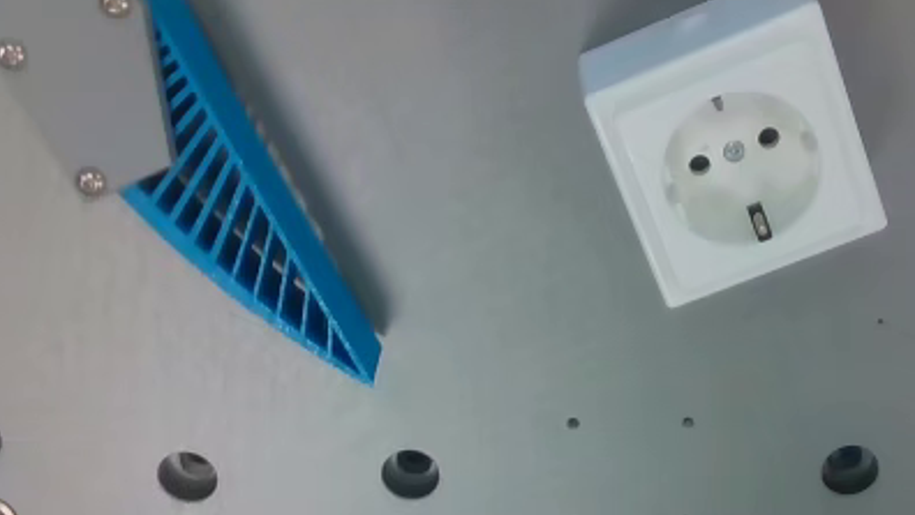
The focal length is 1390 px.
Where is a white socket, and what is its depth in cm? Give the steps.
Position in the image: (722, 114)
Edge pixels: (685, 12), (783, 264)
Apparent size = sqrt((783 - 685)^2 + (264 - 12)^2) = 270 px
True size ≈ 7.2 cm
Distance = focal length * true size / apparent size = 1390 * 7.2 / 270 = 37.1 cm
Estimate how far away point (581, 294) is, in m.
0.417
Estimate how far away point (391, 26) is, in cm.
38.1
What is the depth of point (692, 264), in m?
0.362
